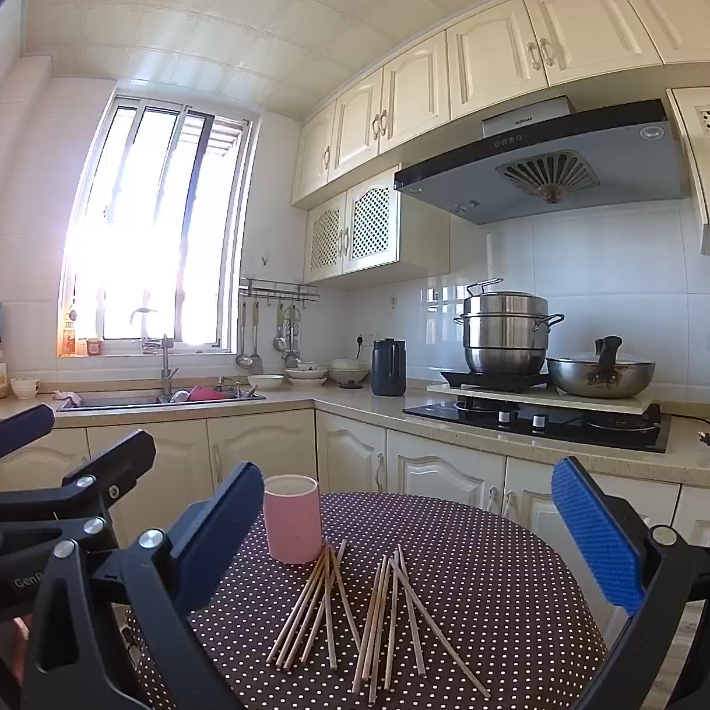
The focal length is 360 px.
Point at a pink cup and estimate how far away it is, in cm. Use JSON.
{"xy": [290, 498], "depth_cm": 41.3}
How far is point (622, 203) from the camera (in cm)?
101.5
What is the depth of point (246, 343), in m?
1.655
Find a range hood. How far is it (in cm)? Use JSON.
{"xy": [604, 156], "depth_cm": 76.5}
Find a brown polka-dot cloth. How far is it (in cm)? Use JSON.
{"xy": [498, 590], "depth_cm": 36.7}
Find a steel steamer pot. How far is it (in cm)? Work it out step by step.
Position in the image: (508, 327)
Endpoints: (463, 314), (546, 351)
Size in the image = sqrt((546 - 463)**2 + (351 - 314)**2) = 91 px
Actual size ~ 27.7 cm
Depth = focal length * actual size / size in the image = 360 * 27.7 / 91 = 109.6 cm
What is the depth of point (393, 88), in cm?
119.4
